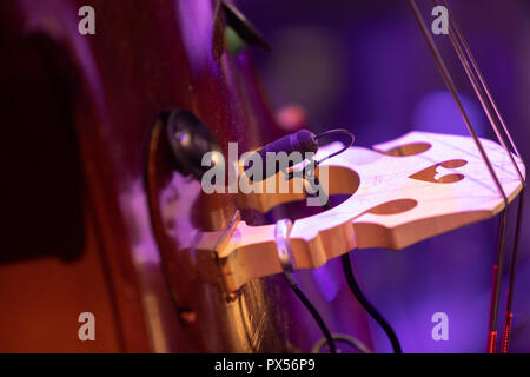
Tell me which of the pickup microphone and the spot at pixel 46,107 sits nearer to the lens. the spot at pixel 46,107
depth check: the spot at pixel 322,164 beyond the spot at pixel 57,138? yep
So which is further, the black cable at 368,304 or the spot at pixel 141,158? the black cable at 368,304
